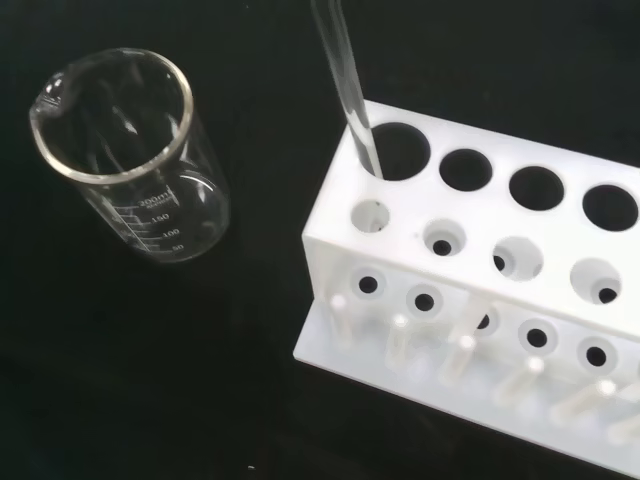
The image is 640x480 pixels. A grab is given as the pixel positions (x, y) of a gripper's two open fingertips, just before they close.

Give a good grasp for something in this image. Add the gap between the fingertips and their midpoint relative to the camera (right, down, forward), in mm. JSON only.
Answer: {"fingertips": [[45, 196], [219, 104]], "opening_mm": 90, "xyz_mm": [-88, -43, 287]}

